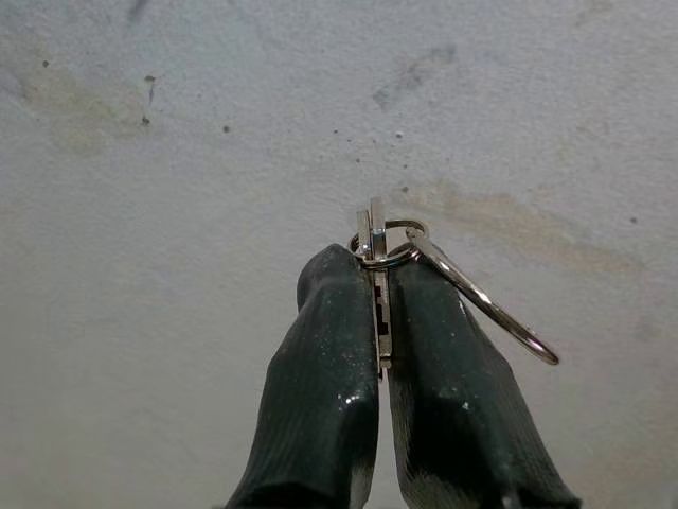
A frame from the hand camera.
Estimate depth: the keys at [377, 278].
0.087m
What's the length of the vector from pixel [303, 320] to the keys at [377, 278]?
0.022m
Please compare pixel [110, 382] and pixel [65, 274] and say which is nearer to the camera.
pixel [65, 274]
Which is closest to the camera between pixel [577, 65] and pixel [214, 294]?
pixel [577, 65]
How much is the distance from pixel [214, 294] to pixel [577, 65]?
0.283m
I'd like the distance from the camera to pixel [184, 331].
0.356m
